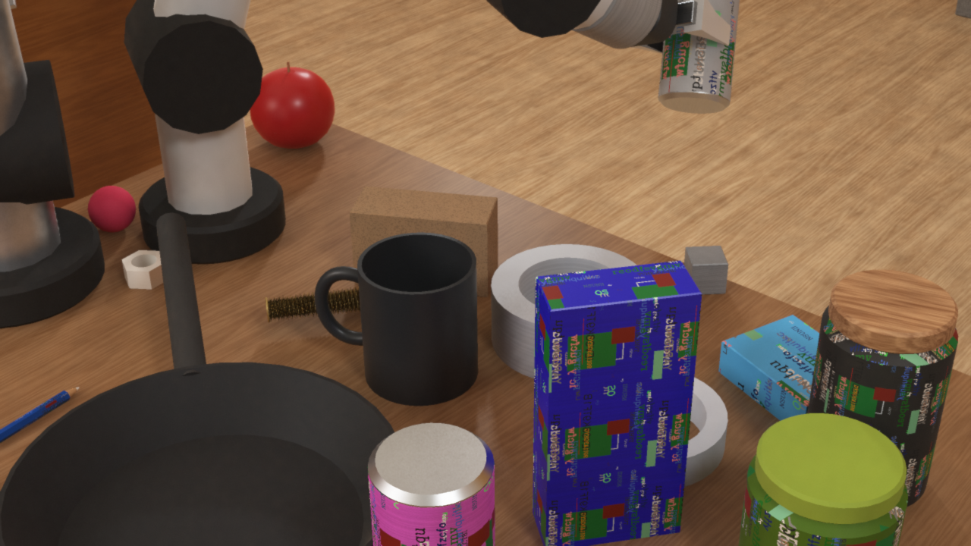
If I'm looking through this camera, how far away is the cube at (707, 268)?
102.5 centimetres
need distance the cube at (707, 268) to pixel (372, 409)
31.8 centimetres
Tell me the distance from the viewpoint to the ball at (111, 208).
110.7 centimetres
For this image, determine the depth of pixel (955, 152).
286.4 centimetres
